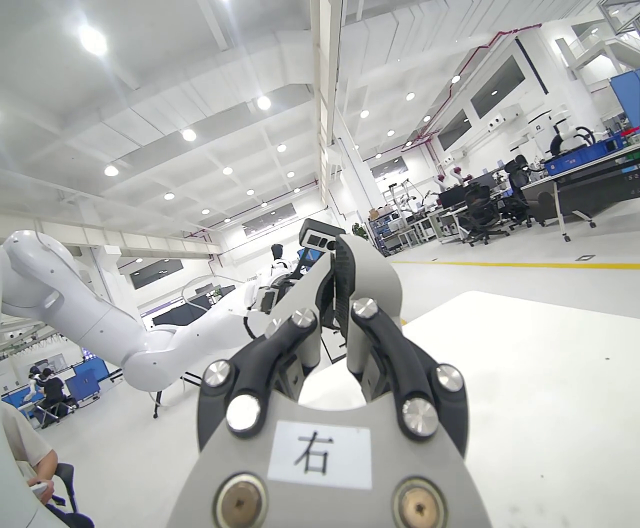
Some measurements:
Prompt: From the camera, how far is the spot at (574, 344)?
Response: about 0.32 m

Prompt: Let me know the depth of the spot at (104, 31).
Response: about 2.10 m

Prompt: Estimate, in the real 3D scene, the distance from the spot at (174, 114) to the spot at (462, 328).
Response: about 4.10 m

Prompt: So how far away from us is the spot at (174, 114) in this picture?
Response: about 3.19 m

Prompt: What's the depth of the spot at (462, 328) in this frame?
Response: about 0.51 m

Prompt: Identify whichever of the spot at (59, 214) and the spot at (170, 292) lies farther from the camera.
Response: the spot at (170, 292)

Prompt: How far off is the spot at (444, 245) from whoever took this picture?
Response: about 5.37 m

